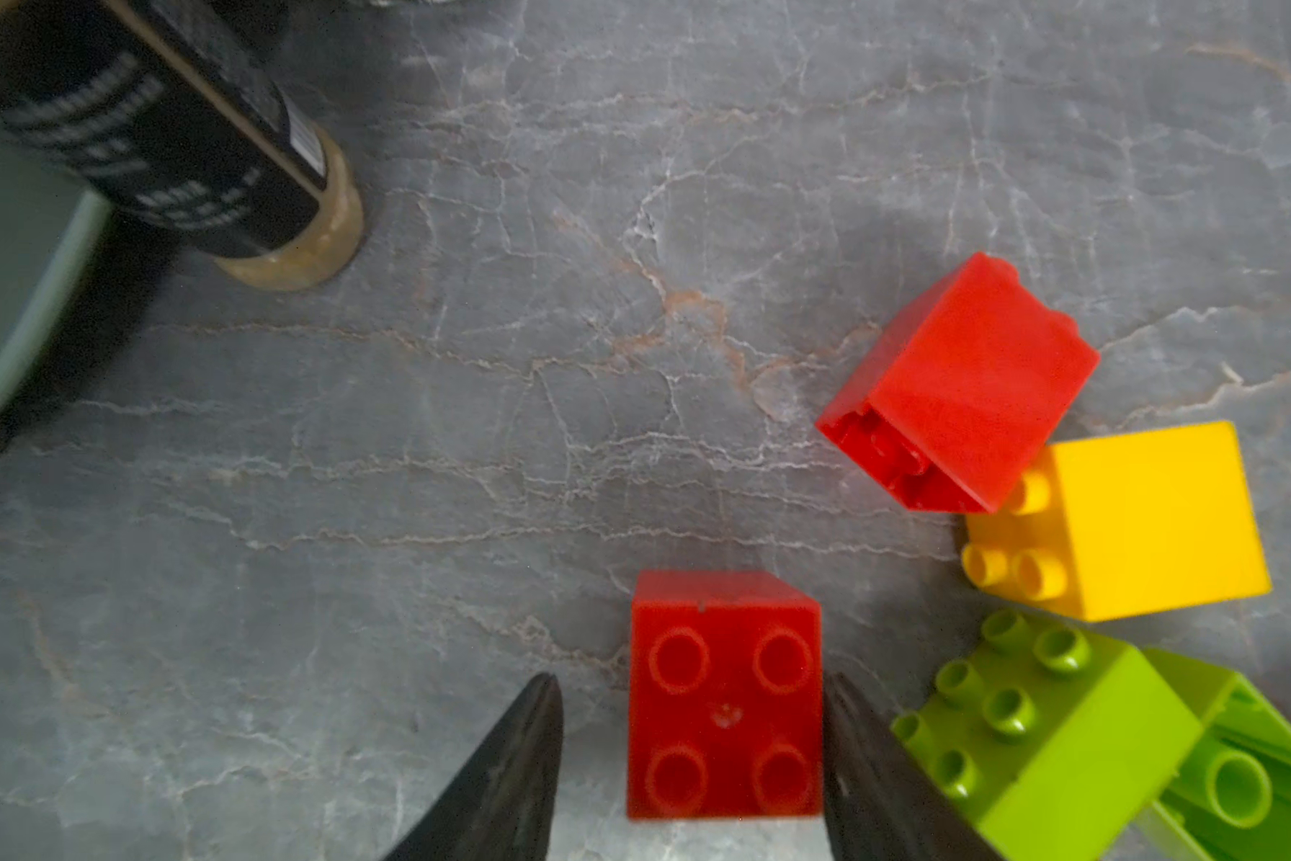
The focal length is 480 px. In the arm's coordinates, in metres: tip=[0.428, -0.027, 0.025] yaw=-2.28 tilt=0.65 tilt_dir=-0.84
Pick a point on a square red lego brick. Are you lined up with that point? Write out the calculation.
Square red lego brick: pixel (725, 696)
Where the gripper would land, going straight down: (682, 708)
Error right in the image: about 0.005 m
Error up in the image: about 0.008 m
Image right, in the arm's axes = (cos(yaw), sin(yaw)) = (cos(-2.28), sin(-2.28)) = (-0.651, -0.759)
Image up, in the arm's axes = (-sin(yaw), cos(yaw)) = (0.759, -0.651)
Move = error right * image right + error up * image up = 0.005 * (-0.651, -0.759) + 0.008 * (0.759, -0.651) = (0.003, -0.009) m
New position = tip + move = (0.428, -0.027) + (0.003, -0.009) = (0.431, -0.036) m
Distance to move = sqrt(0.003^2 + (-0.009)^2) = 0.009 m
Lined up (within 0.02 m)? 0.009 < 0.02, so yes
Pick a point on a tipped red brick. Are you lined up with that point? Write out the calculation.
Tipped red brick: pixel (968, 382)
Where the gripper would land, going straight down: (682, 708)
Error right in the image: about 0.054 m
Error up in the image: about 0.058 m
Image right, in the arm's axes = (cos(yaw), sin(yaw)) = (cos(-2.28), sin(-2.28)) = (-0.651, -0.759)
Image up, in the arm's axes = (-sin(yaw), cos(yaw)) = (0.759, -0.651)
Move = error right * image right + error up * image up = 0.054 * (-0.651, -0.759) + 0.058 * (0.759, -0.651) = (0.009, -0.079) m
New position = tip + move = (0.428, -0.027) + (0.009, -0.079) = (0.437, -0.106) m
Distance to move = sqrt(0.009^2 + (-0.079)^2) = 0.080 m
Lined up (within 0.02 m)? 0.080 >= 0.02, so no
